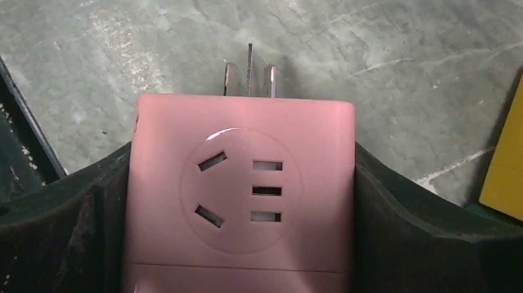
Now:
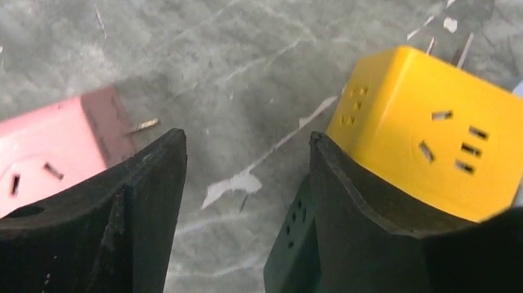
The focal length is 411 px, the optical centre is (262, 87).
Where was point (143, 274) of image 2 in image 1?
on the gripper
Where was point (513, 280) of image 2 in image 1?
on the gripper
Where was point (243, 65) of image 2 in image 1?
[460, 51]
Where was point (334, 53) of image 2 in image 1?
out of view
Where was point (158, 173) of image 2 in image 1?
on the gripper
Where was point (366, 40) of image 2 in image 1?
out of view
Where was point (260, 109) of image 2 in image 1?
[464, 109]
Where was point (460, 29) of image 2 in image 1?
out of view
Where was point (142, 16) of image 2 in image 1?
out of view
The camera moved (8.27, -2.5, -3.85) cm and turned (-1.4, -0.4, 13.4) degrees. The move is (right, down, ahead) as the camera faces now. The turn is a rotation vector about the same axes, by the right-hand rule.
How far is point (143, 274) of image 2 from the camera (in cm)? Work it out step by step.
Match in image 1: it moves with the camera, so can't triangulate
Depth by eye ≈ 9.6 cm
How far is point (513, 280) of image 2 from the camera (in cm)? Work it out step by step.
Match in image 1: it moves with the camera, so can't triangulate
Depth by eye ≈ 3.4 cm
